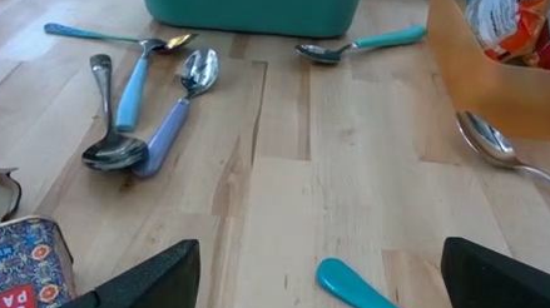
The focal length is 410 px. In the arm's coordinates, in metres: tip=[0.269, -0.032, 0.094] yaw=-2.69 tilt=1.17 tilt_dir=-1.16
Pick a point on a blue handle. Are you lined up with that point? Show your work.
Blue handle: pixel (341, 281)
Where the gripper would land if lowered vertically: below the image
Error right in the image ≈ 0.031 m
Error up in the image ≈ 0.067 m
Image right, in the arm's axes = (cos(yaw), sin(yaw)) = (cos(-2.69), sin(-2.69)) = (-0.900, -0.436)
Image up, in the arm's axes = (-sin(yaw), cos(yaw)) = (0.436, -0.900)
Move = error right * image right + error up * image up = 0.031 * (-0.900, -0.436) + 0.067 * (0.436, -0.900) = (0.001, -0.074) m
Goal = tip + move = (0.269, -0.032) + (0.001, -0.074) = (0.270, -0.106) m
Distance to move = sqrt(0.001^2 + (-0.074)^2) = 0.074 m
Lined up (within 0.02 m)? 0.074 >= 0.02, so no
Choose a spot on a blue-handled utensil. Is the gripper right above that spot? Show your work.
Blue-handled utensil: pixel (405, 36)
Where the gripper would land if lowered vertically: below the image
Error right in the image ≈ 0.142 m
Error up in the image ≈ 0.406 m
Image right, in the arm's axes = (cos(yaw), sin(yaw)) = (cos(-2.69), sin(-2.69)) = (-0.900, -0.436)
Image up, in the arm's axes = (-sin(yaw), cos(yaw)) = (0.436, -0.900)
Move = error right * image right + error up * image up = 0.142 * (-0.900, -0.436) + 0.406 * (0.436, -0.900) = (0.049, -0.427) m
Goal = tip + move = (0.269, -0.032) + (0.049, -0.427) = (0.318, -0.459) m
Distance to move = sqrt(0.049^2 + (-0.427)^2) = 0.430 m
Lined up (within 0.02 m)? 0.430 >= 0.02, so no
